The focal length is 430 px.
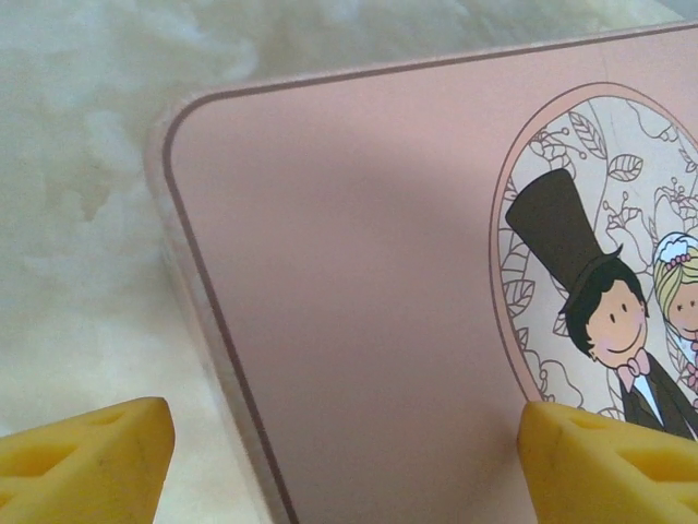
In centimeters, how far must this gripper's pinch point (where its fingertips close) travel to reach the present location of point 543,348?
5.1

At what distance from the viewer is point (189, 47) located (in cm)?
17.1

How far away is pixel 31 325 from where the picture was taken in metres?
0.136

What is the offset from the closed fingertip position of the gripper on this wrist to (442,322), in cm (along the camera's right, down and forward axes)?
(2.1, -2.2, 0.0)

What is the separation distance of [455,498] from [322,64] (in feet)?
0.580

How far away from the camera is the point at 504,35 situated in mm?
242

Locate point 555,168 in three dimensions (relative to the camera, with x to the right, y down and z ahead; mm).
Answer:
(58, -26, 115)

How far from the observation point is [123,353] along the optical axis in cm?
14.5

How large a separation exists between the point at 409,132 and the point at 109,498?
0.092 meters

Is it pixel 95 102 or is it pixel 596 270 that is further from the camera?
pixel 95 102

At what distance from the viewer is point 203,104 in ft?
0.267

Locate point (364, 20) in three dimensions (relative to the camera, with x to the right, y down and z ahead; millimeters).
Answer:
(11, -119, 207)

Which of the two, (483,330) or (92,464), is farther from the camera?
(483,330)

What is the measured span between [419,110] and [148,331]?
11.5 cm

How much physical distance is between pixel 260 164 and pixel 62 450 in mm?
60

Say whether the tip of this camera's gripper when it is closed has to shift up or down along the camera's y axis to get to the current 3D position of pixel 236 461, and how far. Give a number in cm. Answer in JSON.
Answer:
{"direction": "down", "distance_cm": 3.6}

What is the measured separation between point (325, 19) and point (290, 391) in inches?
7.18

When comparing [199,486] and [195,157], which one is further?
[199,486]

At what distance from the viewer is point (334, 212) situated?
0.088 m

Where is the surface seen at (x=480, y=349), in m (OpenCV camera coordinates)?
(0.031, 0.019, 0.096)

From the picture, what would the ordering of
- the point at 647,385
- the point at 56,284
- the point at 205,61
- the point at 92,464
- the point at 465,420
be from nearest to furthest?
the point at 92,464, the point at 465,420, the point at 647,385, the point at 56,284, the point at 205,61

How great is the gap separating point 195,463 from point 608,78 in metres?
0.183

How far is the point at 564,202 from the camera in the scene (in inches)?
4.51

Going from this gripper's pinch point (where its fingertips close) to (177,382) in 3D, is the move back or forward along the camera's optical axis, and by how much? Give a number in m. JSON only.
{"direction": "forward", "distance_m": 0.056}

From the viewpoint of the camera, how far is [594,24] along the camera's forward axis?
277 millimetres

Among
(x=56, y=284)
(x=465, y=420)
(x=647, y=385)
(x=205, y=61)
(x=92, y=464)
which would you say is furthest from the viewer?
(x=205, y=61)

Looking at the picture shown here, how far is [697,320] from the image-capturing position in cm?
12.8
